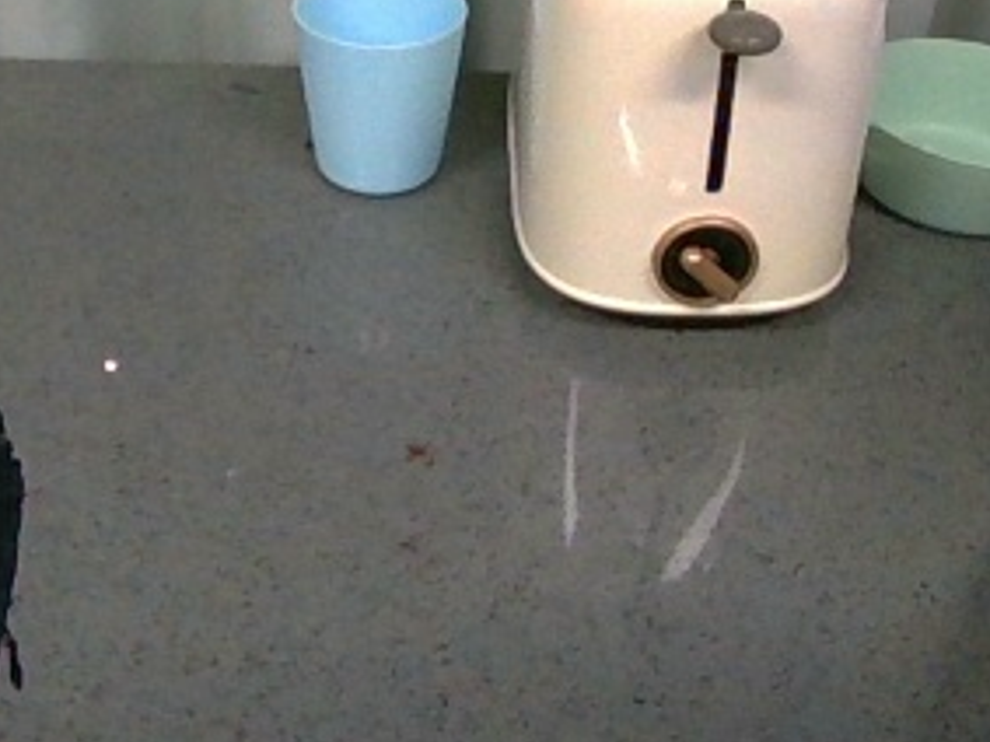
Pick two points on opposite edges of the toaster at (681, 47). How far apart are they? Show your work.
Physical size ≈ 12.9 cm
Endpoints: (525, 35), (877, 62)
Size in pixels = √((877 − 525)² + (62 − 35)²) = 353 px
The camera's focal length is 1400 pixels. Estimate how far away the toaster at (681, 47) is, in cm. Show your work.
Depth = focal length × physical size ÷ size in pixels = 1400 × 12.9 ÷ 353 = 51.2 cm
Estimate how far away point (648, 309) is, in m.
0.543
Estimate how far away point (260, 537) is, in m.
0.460
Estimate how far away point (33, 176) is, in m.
0.647
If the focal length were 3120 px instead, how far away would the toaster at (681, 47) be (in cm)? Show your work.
Depth = focal length × physical size ÷ size in pixels = 3120 × 12.9 ÷ 353 = 114.0 cm
